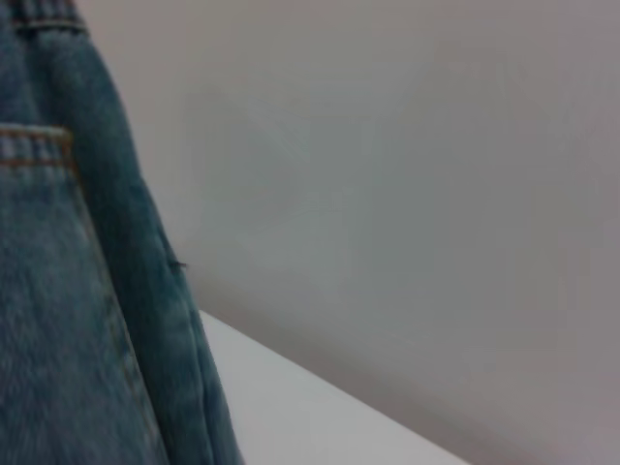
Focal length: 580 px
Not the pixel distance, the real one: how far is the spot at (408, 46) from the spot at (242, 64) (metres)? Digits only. 0.112
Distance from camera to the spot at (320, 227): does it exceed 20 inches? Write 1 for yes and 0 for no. 0
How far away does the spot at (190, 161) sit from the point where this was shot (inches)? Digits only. 16.5
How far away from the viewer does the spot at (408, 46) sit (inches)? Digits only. 12.7
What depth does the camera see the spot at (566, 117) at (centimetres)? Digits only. 29.2
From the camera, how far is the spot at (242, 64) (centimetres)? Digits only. 37.8
